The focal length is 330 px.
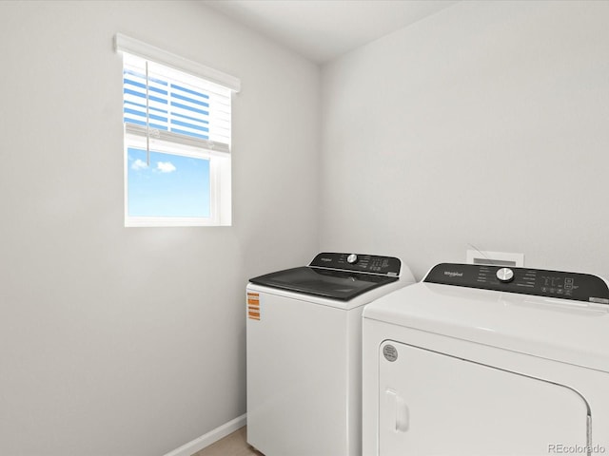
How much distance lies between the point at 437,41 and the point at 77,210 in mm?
1988

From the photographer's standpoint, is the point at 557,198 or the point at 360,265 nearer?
the point at 557,198

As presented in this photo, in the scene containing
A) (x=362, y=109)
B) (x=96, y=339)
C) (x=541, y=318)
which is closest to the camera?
(x=541, y=318)

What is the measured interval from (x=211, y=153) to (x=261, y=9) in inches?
32.0

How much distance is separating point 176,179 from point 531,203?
179 cm

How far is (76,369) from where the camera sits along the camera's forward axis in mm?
1358

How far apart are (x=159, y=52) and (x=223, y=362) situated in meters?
1.63

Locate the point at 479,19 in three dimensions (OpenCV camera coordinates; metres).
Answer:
(0.89, -1.07, 1.69)

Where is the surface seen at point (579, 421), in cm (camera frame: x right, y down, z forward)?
(71, 50, 86)

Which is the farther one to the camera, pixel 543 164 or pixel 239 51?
pixel 239 51

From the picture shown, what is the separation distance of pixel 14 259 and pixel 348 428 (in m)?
1.46

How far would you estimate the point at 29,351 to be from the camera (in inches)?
49.2

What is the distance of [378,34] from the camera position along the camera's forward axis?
2.04 m

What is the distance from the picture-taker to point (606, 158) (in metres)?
1.38

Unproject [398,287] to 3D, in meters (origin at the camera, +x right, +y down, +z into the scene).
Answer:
(0.48, 0.31, 1.71)

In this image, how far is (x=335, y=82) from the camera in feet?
7.68

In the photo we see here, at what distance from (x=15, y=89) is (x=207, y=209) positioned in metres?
0.96

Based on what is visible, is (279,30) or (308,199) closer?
(279,30)

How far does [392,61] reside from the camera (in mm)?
2027

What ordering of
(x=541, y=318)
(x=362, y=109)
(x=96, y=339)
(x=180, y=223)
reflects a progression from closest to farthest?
(x=541, y=318) → (x=96, y=339) → (x=180, y=223) → (x=362, y=109)

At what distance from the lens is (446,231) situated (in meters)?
1.83

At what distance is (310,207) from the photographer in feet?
7.83

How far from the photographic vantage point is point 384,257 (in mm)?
1897
